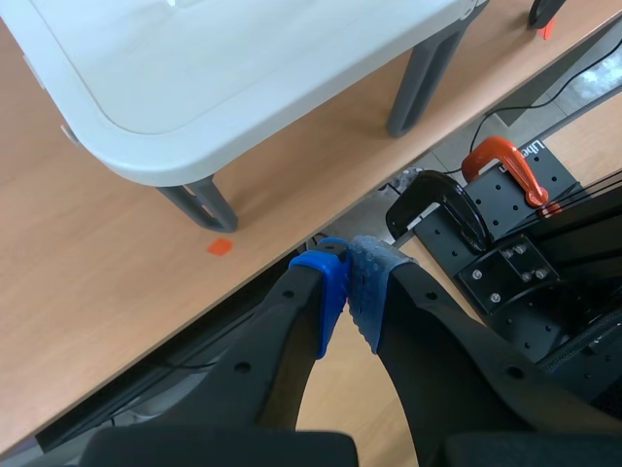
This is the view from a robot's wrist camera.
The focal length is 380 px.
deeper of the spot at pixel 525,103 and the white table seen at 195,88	the spot at pixel 525,103
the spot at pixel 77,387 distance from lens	41.5 centimeters
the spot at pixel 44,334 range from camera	42.4 centimeters
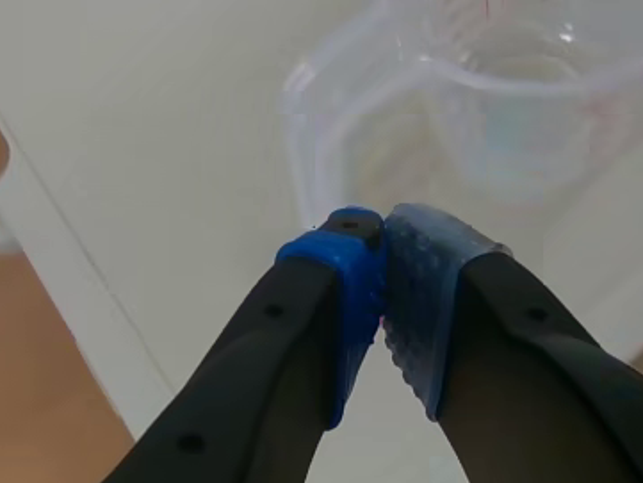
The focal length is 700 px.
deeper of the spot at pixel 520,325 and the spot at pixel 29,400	the spot at pixel 29,400
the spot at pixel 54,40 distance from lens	32.4 centimeters
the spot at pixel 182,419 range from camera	7.4 centimeters
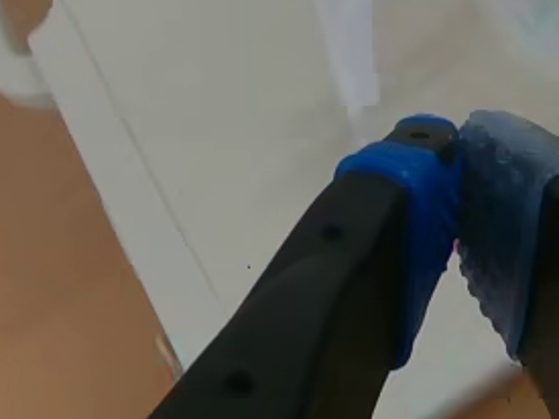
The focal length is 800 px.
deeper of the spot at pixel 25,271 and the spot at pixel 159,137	the spot at pixel 25,271
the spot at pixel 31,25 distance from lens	35.9 centimeters
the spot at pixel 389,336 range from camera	10.7 centimeters
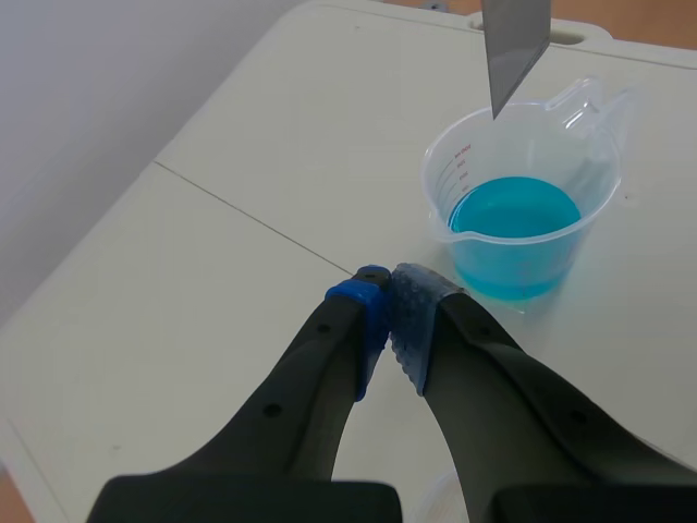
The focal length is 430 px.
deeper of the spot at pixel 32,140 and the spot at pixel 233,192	the spot at pixel 32,140
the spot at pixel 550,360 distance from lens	24.7 centimeters
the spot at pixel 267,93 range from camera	43.9 centimeters
